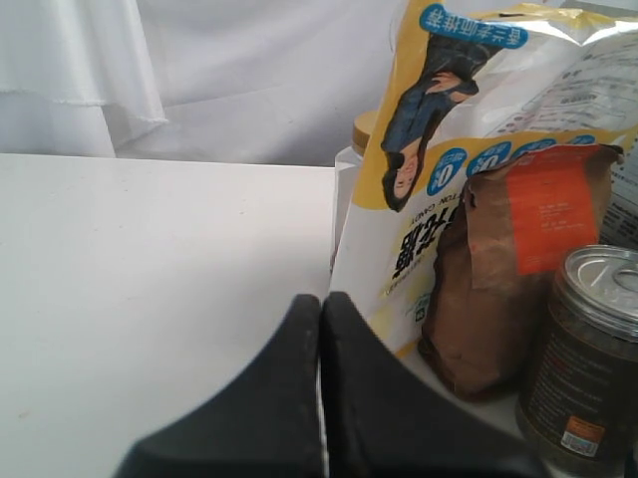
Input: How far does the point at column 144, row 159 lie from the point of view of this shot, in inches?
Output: 27.0in or so.
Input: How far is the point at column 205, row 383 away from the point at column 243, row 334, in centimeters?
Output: 5.2cm
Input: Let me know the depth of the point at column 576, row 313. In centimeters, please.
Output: Looks like 25.3cm.
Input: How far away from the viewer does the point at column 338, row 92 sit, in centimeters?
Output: Around 68.1cm.
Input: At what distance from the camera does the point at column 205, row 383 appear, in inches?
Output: About 13.8in.
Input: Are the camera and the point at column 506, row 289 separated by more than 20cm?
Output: yep
